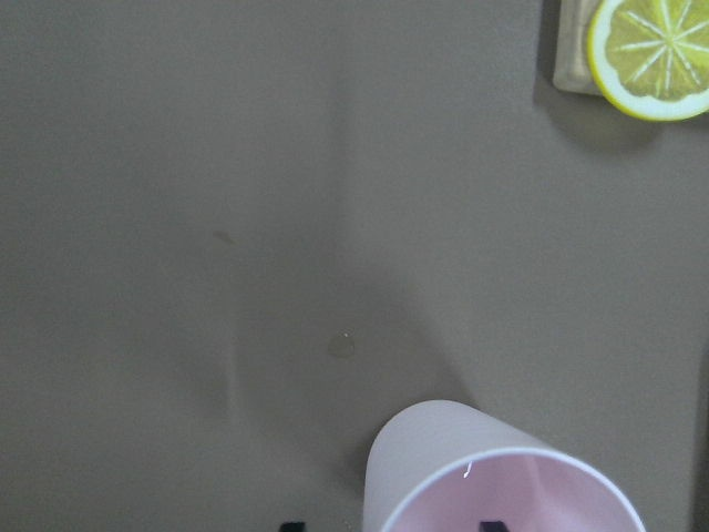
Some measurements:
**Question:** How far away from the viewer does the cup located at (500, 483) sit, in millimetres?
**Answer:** The camera is 213 mm from the cup located at (500, 483).

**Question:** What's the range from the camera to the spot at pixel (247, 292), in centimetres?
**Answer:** The camera is 20.3 cm from the spot at pixel (247, 292).

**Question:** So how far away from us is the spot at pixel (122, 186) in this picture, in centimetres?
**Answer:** Estimated at 19.8 cm.

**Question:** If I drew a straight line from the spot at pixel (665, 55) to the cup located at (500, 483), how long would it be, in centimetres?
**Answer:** The distance is about 18.0 cm.

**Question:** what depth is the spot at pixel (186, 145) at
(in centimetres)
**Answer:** Somewhere near 20.0 cm.

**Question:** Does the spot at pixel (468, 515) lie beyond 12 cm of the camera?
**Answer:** yes

